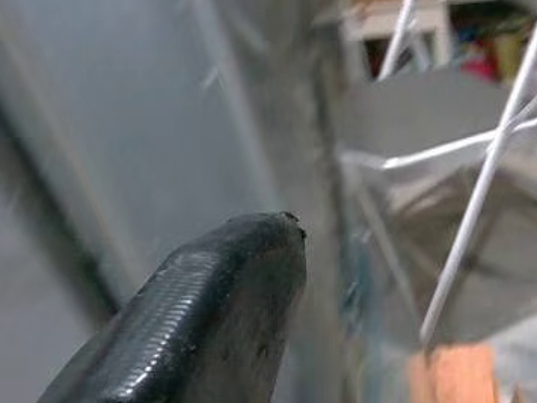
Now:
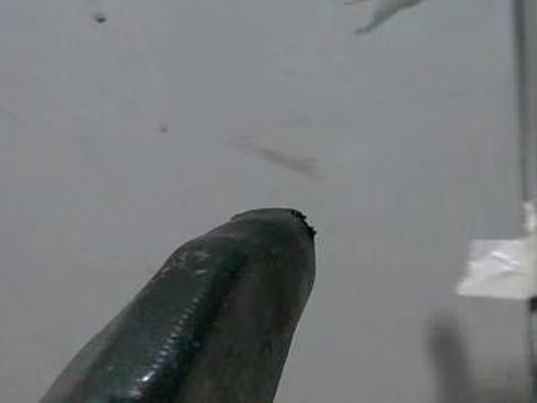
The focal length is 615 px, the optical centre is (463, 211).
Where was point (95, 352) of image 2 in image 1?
on the gripper
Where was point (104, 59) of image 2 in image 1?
out of view
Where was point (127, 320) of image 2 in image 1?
on the gripper
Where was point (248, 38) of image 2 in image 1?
out of view
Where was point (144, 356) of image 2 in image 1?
on the gripper
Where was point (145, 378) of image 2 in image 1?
on the gripper
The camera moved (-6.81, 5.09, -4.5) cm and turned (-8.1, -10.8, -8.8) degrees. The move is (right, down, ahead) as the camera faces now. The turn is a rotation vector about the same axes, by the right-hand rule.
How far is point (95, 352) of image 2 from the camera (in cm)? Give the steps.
Match in image 1: it moves with the camera, so can't triangulate
Depth by eye ≈ 6.2 cm
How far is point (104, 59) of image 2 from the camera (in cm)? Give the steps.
Match in image 1: out of view, so can't triangulate
Depth by eye ≈ 21.6 cm
